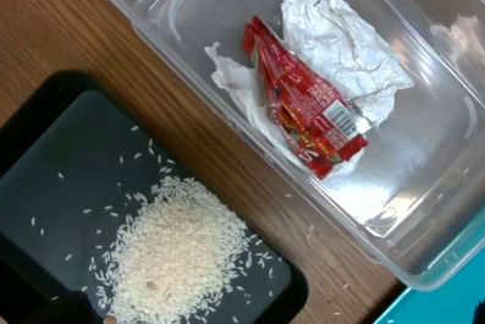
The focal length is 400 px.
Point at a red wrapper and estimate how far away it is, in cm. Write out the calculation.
Location: (320, 122)
Endpoints: (243, 45), (349, 158)
Size in pixels = √((349 - 243)² + (158 - 45)²) = 155 px
True size ≈ 12.8 cm
Distance from the camera = focal length · true size / size in pixels = 400 · 12.8 / 155 = 33.0 cm
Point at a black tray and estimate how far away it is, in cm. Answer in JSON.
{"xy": [45, 173], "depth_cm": 34.0}
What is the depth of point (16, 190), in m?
0.34
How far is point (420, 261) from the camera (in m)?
0.37
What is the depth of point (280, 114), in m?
0.30
